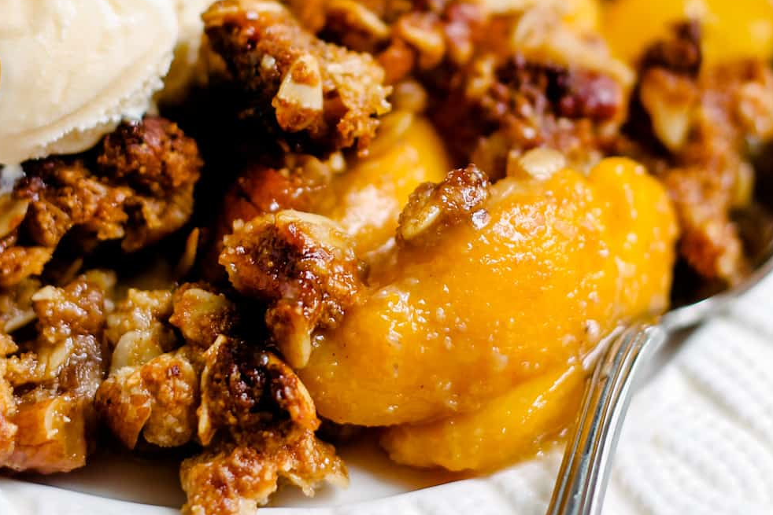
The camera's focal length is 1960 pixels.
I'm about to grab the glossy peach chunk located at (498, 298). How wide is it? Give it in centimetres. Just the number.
2.4
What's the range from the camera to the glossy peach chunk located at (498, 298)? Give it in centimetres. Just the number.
27.5
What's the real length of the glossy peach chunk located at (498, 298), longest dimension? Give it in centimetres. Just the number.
5.7
